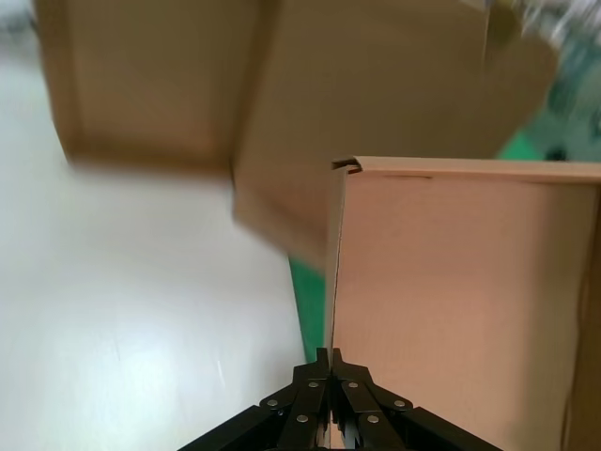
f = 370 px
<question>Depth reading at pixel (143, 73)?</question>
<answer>34.9 centimetres</answer>
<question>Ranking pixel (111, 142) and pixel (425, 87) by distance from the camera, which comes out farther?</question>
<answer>pixel (111, 142)</answer>
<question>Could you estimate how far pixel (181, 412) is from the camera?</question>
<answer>31.1 centimetres</answer>
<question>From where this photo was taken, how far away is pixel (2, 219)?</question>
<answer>35.1 centimetres</answer>
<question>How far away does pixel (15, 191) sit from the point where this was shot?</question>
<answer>37.1 centimetres</answer>
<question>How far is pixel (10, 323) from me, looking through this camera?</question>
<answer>30.6 centimetres</answer>
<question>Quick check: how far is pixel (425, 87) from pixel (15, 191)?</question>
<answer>40.7 centimetres</answer>
